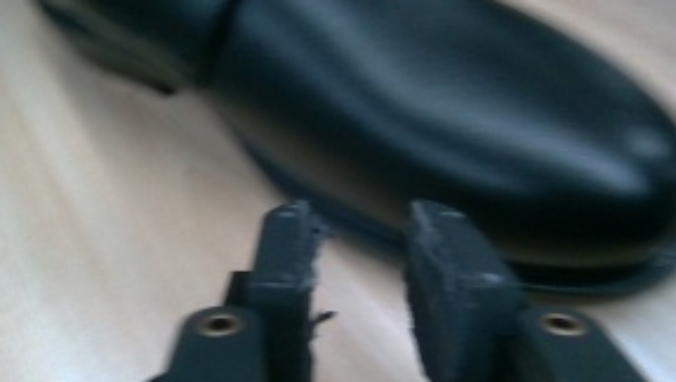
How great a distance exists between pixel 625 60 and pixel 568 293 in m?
0.10

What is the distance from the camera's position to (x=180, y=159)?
0.687 feet

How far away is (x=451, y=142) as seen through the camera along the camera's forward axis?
124 mm

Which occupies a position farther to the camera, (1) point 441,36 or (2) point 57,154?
(2) point 57,154

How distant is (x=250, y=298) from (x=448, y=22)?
0.10 metres

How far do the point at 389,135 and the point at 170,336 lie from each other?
104 millimetres

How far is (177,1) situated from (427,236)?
110 mm

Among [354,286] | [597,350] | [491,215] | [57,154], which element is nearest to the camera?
[597,350]

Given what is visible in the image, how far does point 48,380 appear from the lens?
0.17 meters

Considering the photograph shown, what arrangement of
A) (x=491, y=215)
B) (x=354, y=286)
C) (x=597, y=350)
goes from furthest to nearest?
(x=354, y=286)
(x=491, y=215)
(x=597, y=350)

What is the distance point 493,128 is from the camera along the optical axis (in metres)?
0.13

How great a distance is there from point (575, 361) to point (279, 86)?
11.0cm

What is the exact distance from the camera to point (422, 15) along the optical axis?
0.14 meters

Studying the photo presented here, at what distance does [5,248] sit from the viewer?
206mm

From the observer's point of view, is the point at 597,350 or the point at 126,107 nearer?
the point at 597,350

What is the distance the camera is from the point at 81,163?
0.721 ft

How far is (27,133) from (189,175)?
0.10 meters

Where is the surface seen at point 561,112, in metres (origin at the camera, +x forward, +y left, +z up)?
(0.132, -0.056, 0.020)

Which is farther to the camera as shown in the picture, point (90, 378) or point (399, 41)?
point (90, 378)

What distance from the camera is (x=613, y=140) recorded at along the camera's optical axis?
0.13 m

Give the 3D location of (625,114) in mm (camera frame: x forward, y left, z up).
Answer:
(132, -72, 19)

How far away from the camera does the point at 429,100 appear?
136 millimetres

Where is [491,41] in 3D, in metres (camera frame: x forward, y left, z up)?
(0.142, -0.041, 0.040)
